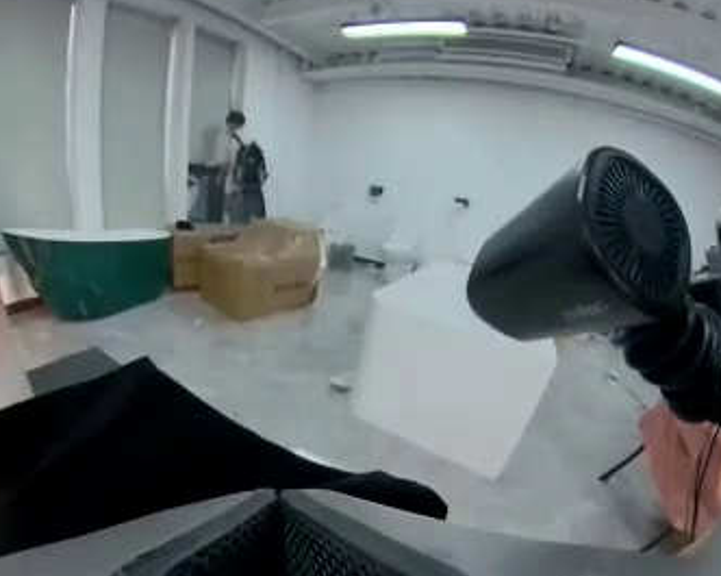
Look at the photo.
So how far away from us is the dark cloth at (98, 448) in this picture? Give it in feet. ~0.6 feet
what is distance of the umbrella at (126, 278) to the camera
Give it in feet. not in the image
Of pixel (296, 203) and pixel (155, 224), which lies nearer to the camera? pixel (155, 224)
